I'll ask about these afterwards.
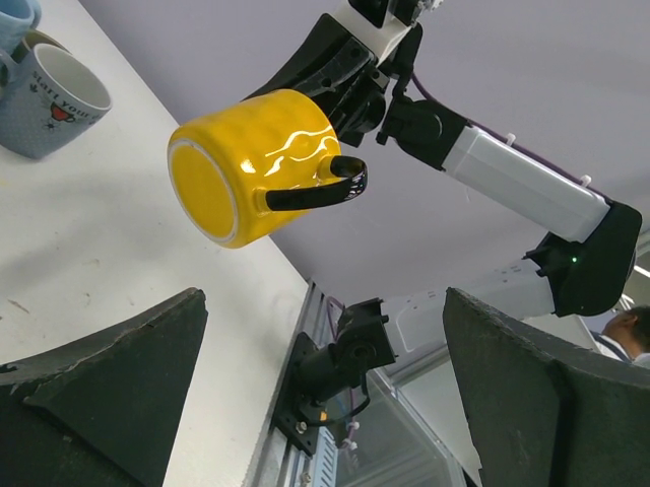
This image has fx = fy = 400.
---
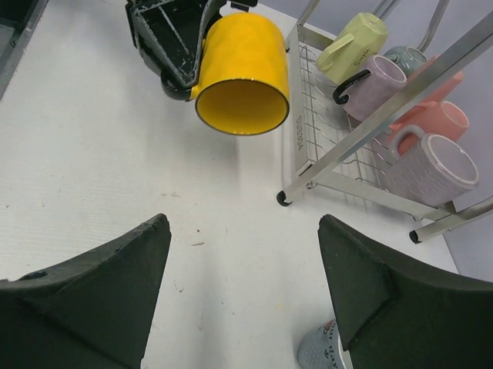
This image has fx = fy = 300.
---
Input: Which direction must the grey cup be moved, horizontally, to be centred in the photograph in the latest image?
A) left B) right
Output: A)
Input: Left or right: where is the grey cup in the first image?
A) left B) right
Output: A)
